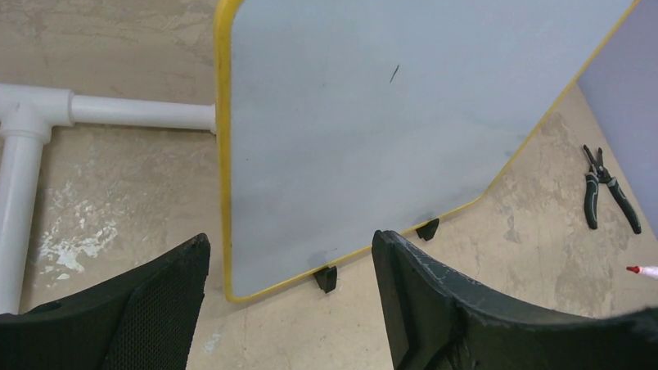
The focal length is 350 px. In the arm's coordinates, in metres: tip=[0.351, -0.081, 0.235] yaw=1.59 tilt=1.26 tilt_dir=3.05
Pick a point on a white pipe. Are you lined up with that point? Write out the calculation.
White pipe: at (21, 192)
Spot straight below the gripper: (238, 279)
Gap right in the picture ≈ -0.174 m
Gap up in the picture ≈ 0.063 m
Picture right, in the arm's axes = (cos(yaw), sin(yaw)) = (cos(1.59), sin(1.59)) = (-0.019, 1.000)
Picture up, in the arm's axes = (-sin(yaw), cos(yaw)) = (-1.000, -0.019)
Move = gap right × picture right + gap up × picture up = -0.174 × (-0.019, 1.000) + 0.063 × (-1.000, -0.019) = (-0.060, -0.175) m
Goal = tip + move = (0.351, -0.081) + (-0.060, -0.175) = (0.291, -0.256) m
Distance to move = √((-0.060)² + (-0.175)²) = 0.185 m
Lined up (within 0.02 m)? 0.185 ≥ 0.02, so no
